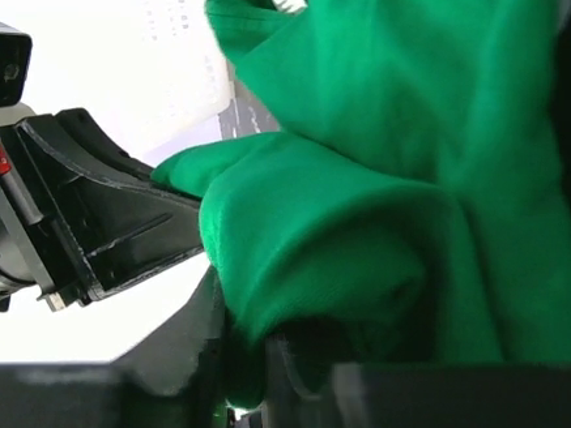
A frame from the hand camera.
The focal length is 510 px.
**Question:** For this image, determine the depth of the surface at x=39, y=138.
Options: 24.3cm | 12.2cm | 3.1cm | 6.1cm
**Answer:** 24.3cm

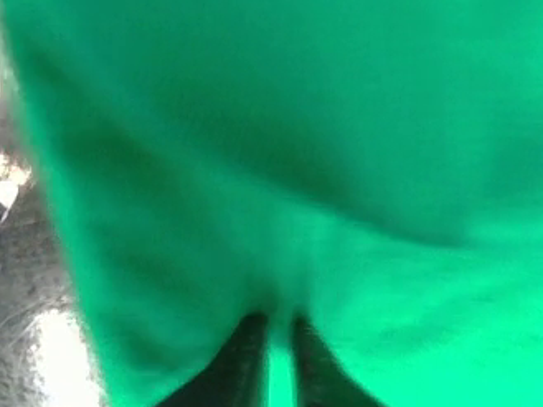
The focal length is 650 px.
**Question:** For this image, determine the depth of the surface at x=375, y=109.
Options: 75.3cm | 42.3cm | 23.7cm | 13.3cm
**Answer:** 13.3cm

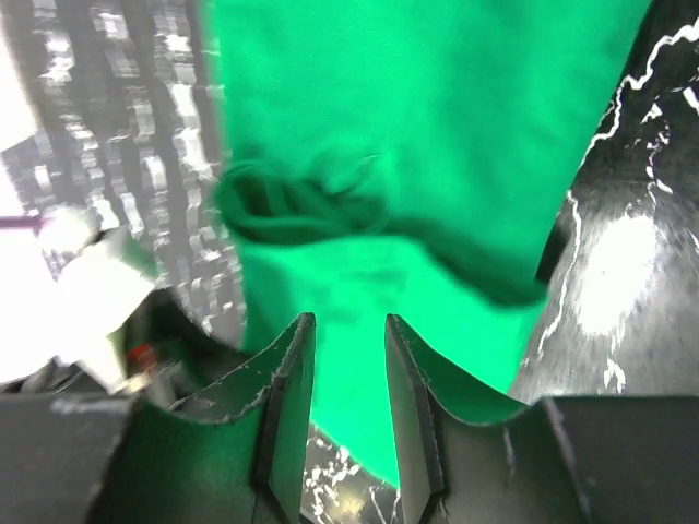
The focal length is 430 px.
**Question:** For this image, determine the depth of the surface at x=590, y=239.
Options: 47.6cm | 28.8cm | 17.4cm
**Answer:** 17.4cm

